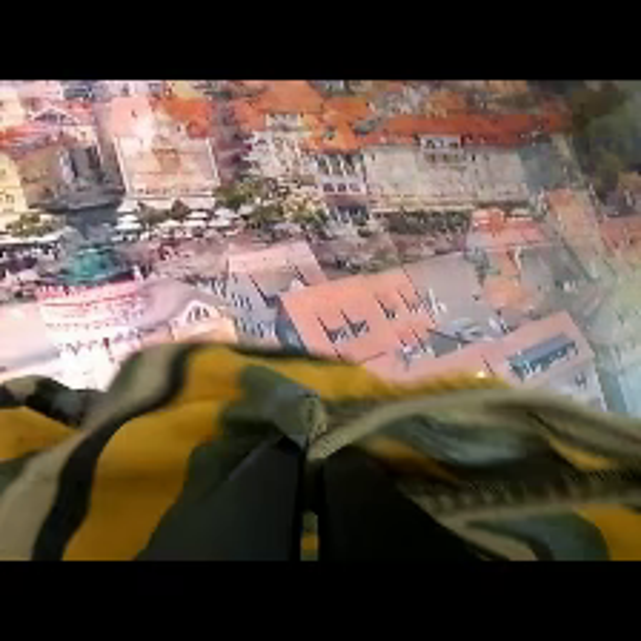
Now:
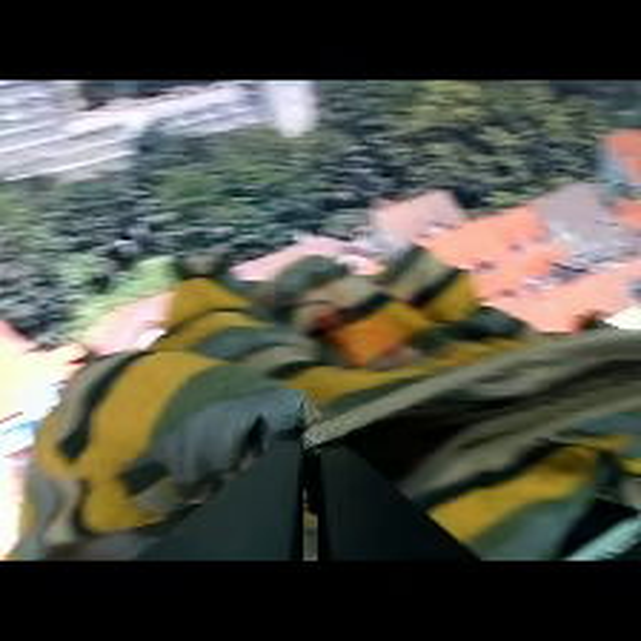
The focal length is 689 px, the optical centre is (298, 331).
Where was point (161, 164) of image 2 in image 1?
out of view
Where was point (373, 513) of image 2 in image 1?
on the gripper
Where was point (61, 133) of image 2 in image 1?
out of view
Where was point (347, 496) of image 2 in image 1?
on the gripper
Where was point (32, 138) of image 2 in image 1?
out of view
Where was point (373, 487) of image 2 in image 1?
on the gripper
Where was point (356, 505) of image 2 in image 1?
on the gripper
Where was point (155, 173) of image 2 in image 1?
out of view
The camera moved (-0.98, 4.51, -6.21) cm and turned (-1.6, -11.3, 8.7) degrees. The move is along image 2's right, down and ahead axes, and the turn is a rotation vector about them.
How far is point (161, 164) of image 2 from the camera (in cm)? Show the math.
Same point in image 1: out of view, so can't triangulate
Estimated depth ~ 46.9 cm
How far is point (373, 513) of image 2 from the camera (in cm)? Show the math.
Same point in image 1: it moves with the camera, so can't triangulate
Estimated depth ~ 11.7 cm
